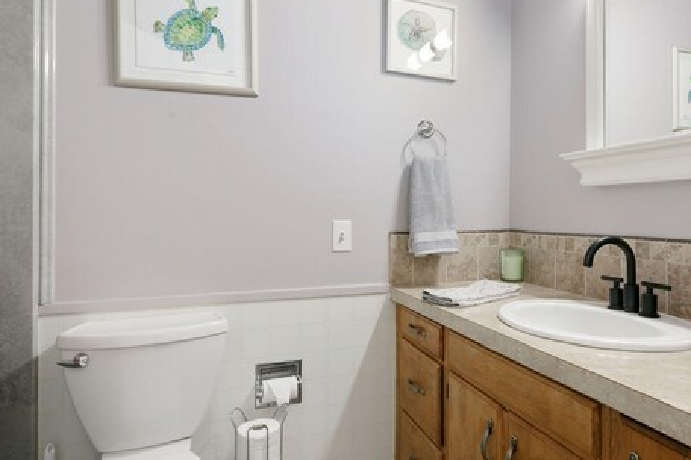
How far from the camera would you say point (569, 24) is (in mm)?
1510

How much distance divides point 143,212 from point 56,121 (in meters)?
0.37

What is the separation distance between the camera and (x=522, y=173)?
1.80 metres

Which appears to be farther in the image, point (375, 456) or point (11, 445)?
point (375, 456)

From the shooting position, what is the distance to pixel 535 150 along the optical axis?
1.71 m

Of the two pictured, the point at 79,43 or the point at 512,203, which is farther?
the point at 512,203

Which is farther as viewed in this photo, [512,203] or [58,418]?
[512,203]

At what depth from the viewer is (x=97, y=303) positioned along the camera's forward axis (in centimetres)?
150

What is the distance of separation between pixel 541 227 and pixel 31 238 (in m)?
1.76

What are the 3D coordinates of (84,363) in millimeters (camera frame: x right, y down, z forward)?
(-705, 363, 1304)

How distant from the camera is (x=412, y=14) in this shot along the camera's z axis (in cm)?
171

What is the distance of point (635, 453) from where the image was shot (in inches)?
27.4

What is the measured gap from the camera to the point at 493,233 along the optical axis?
1.86 m

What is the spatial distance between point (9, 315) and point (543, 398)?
1.52 metres

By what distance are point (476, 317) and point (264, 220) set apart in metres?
0.84

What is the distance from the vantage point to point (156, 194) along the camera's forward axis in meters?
1.54

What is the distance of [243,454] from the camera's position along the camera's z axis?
4.73ft

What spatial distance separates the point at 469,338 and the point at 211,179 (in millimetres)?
1021

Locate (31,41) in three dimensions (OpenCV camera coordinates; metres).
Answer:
(-0.95, -0.58, 1.42)

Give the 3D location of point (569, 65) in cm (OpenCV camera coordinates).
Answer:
(85, -62, 152)

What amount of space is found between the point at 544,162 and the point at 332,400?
1260mm
